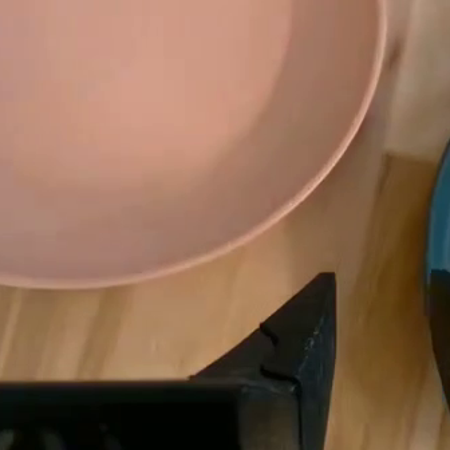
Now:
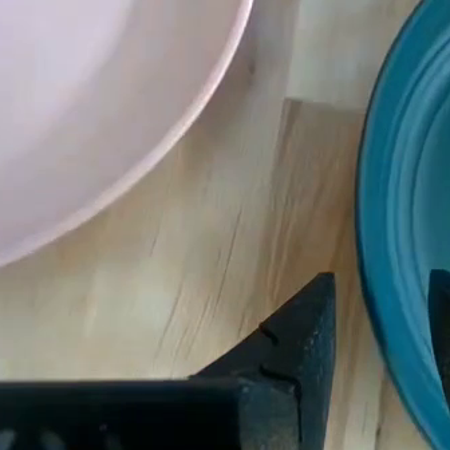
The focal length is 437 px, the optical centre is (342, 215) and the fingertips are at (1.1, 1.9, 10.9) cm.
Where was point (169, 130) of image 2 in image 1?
[305, 184]
